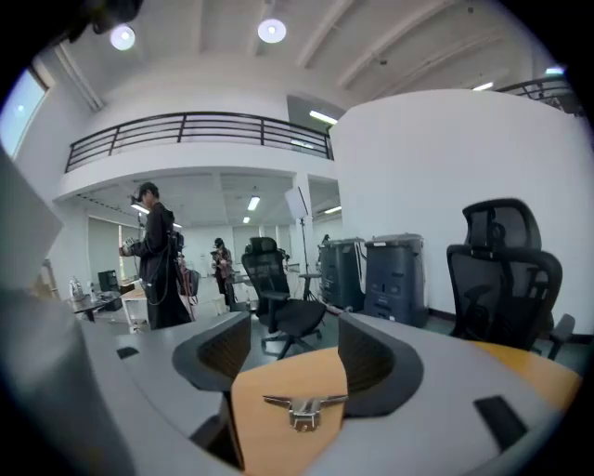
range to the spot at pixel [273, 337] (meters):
1.53
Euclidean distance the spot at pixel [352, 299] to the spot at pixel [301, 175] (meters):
2.35
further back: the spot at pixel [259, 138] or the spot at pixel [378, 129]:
spot at pixel [259, 138]
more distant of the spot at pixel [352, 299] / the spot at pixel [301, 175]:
spot at pixel [301, 175]
